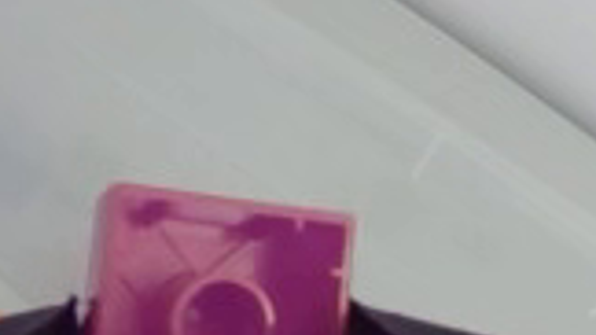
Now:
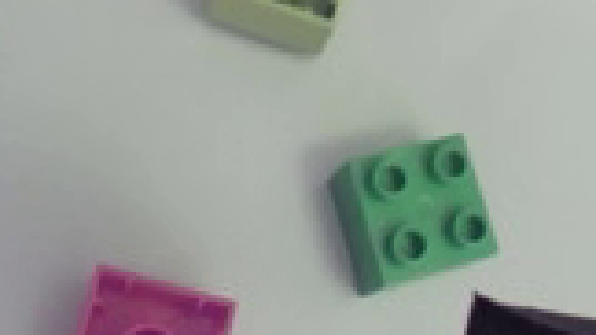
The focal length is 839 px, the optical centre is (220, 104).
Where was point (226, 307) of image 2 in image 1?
out of view
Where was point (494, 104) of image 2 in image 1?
out of view
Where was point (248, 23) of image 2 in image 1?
out of view
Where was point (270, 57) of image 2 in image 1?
out of view
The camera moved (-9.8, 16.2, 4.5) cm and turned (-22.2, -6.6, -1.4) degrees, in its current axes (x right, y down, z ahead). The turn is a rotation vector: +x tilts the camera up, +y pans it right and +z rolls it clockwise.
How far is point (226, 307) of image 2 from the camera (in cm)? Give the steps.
In image 1: out of view, so can't triangulate
Depth by eye: about 17.6 cm
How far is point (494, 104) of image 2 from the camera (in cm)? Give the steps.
In image 1: out of view, so can't triangulate
Depth by eye: about 22.5 cm
